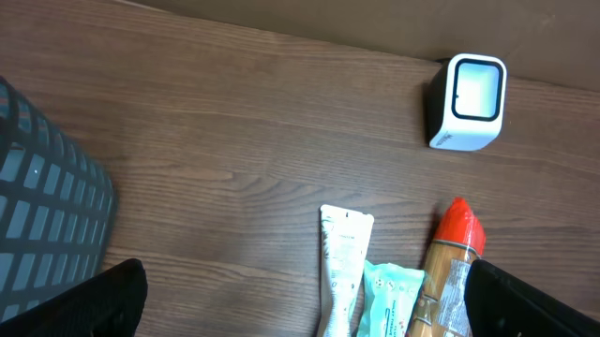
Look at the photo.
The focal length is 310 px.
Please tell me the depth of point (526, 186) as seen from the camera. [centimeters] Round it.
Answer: 48
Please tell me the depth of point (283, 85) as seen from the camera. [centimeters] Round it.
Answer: 49
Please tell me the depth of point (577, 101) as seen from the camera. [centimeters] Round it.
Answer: 54
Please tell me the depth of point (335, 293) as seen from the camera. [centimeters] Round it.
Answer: 36
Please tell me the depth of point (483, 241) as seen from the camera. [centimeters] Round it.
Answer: 39
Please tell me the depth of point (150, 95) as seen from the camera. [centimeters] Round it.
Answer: 46
